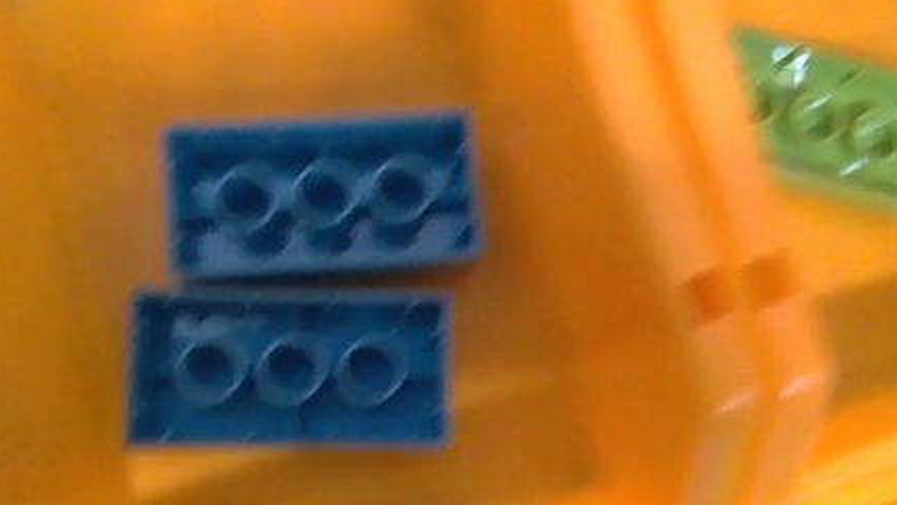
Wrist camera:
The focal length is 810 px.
Query: With y measured upward from the image's bottom edge, which of the blue brick seen at [233, 364] or the lime green lego seen at [856, 129] comes first when sorting by y ascending?
Result: the blue brick
Query: A person facing the same way as the camera: which side of the blue brick seen at [233, 364] is the lime green lego seen at [856, 129] on for them, left or right?
Result: right
Query: Scanning the picture right to left like Arabic text, which would you reach first, the blue brick seen at [233, 364] or the lime green lego seen at [856, 129]?
Result: the lime green lego
